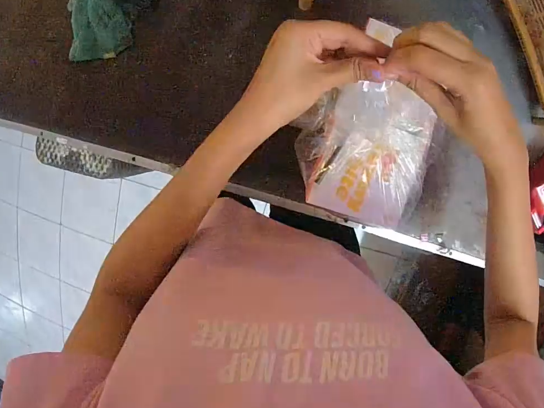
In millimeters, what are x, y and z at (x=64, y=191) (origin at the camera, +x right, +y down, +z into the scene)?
(-889, -62, 1263)

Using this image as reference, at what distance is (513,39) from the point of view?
0.394 m

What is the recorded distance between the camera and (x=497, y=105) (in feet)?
0.627

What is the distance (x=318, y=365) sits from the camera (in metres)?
0.189

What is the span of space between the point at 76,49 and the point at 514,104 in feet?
2.192

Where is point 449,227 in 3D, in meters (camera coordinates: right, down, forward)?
(0.273, 0.034, 0.476)

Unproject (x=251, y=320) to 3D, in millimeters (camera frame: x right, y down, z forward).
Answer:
(-14, 73, 207)

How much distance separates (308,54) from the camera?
22.4 centimetres

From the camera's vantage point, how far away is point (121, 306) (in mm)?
236

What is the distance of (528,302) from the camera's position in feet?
0.873

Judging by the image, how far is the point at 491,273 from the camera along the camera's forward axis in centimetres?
28.2

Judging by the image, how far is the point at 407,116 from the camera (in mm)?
326

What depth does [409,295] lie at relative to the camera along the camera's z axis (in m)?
1.286
